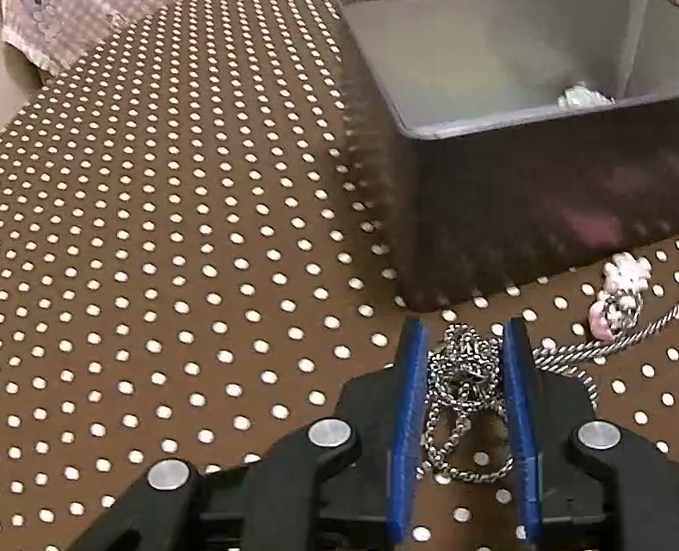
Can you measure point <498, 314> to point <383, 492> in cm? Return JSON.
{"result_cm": 10.5}
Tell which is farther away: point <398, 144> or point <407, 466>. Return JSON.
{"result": "point <398, 144>"}
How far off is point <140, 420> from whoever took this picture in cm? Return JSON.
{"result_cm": 15.1}
